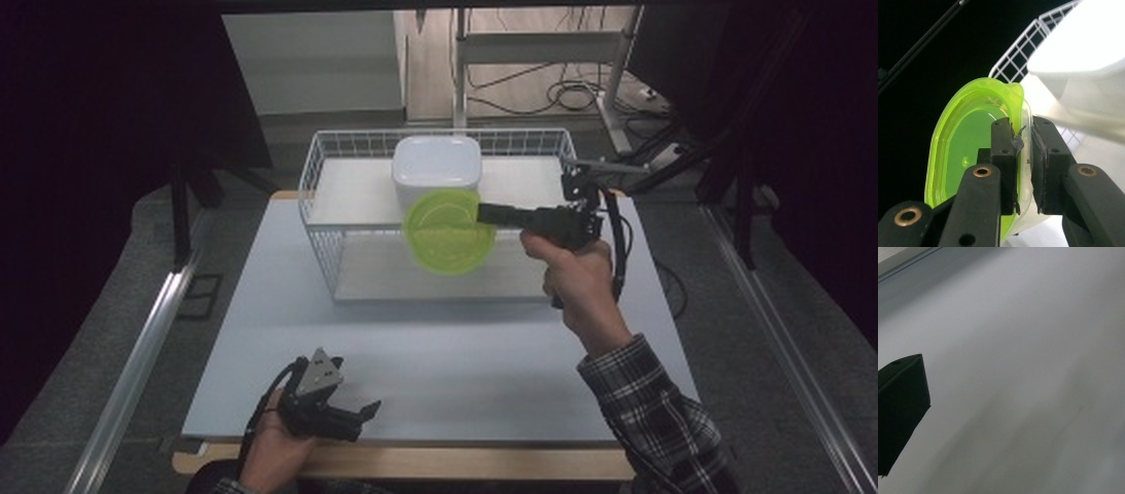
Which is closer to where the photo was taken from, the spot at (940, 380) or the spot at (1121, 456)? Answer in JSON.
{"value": "spot at (1121, 456)"}
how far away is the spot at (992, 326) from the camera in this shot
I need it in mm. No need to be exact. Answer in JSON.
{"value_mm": 168}
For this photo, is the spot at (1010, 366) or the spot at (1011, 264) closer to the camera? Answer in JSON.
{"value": "spot at (1010, 366)"}
